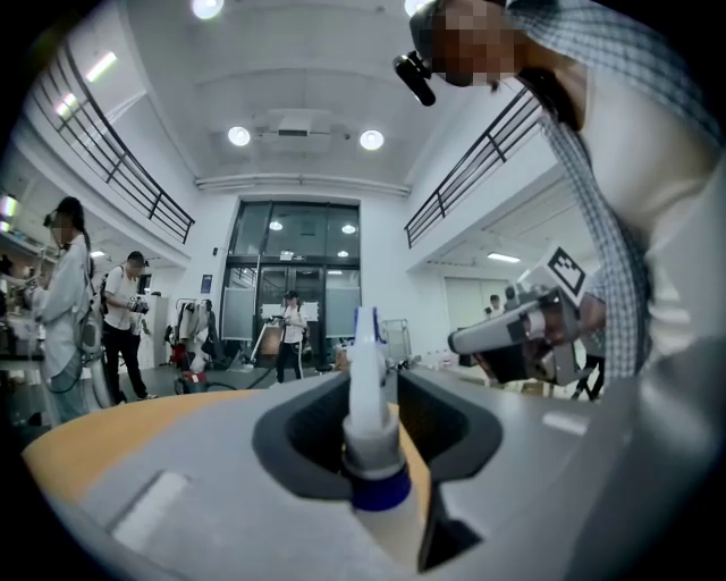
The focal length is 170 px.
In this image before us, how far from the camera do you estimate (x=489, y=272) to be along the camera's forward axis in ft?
15.503

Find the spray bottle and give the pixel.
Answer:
(369, 455)

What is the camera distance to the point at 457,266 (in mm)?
4458

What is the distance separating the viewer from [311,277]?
3.734 meters

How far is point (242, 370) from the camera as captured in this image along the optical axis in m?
2.649

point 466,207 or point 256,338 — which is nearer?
point 466,207

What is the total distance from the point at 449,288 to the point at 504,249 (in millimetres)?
1658

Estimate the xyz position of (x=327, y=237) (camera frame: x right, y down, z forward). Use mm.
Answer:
(-925, -1260, 4020)

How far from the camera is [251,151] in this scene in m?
2.754

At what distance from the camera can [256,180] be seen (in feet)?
10.917

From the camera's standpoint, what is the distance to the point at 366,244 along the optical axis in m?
3.947

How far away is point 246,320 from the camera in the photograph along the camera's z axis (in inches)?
127.28

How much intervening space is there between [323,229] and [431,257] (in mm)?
2618

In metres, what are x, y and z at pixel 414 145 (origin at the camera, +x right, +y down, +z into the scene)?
(1.149, -3.350, 3.218)

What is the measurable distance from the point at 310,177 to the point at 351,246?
1.955 m

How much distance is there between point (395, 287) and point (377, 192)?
8.552 ft
